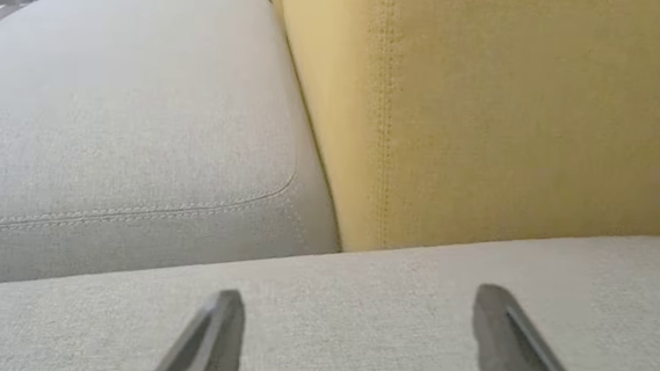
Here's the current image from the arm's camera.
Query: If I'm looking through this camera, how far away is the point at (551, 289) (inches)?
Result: 13 inches, roughly.
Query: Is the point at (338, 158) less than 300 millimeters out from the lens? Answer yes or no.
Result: No.
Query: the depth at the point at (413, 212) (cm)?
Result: That's 46 centimeters.
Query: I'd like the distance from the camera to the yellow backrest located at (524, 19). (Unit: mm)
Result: Maybe 394 millimeters.
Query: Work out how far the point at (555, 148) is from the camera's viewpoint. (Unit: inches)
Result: 17 inches, roughly.
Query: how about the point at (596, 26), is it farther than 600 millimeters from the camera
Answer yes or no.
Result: No.
